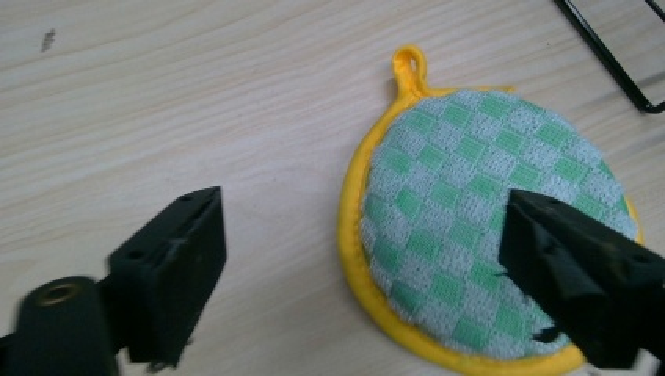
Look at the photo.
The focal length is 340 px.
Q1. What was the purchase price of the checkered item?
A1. The photo cannot show its price.

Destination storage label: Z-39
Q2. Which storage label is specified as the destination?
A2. Z-39

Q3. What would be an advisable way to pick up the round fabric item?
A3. Pinch its edge or hanging loop.

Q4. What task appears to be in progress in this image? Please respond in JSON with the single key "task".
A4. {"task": "positioning the gripper to grasp the pot holder"}

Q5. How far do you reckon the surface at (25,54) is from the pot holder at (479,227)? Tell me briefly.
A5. The distance of the surface at (25,54) from the pot holder at (479,227) is about 25.1 centimetres.

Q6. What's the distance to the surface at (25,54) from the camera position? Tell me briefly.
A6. Measured from the camera, the surface at (25,54) is 18.8 centimetres away.

